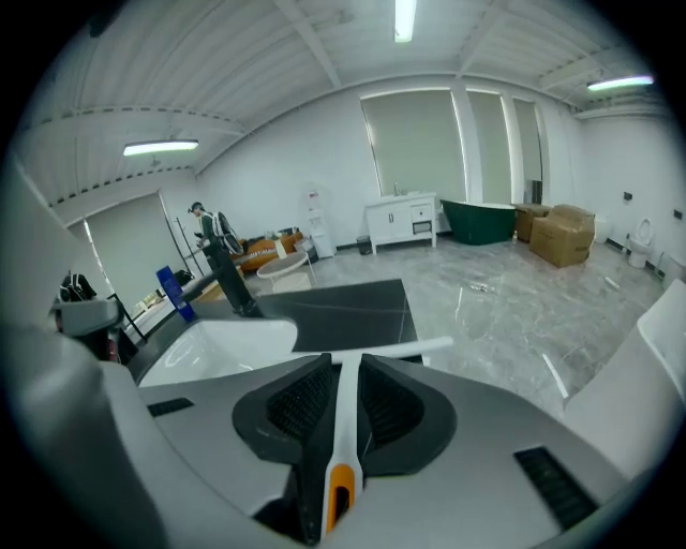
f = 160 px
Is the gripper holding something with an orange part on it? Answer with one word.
Yes
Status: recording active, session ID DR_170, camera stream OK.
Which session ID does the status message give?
Session ID DR_170
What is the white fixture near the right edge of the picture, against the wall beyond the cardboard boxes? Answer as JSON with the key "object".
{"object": "toilet"}
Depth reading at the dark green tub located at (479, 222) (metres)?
1.86 metres
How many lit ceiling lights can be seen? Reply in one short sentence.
There are three lit ceiling lights.
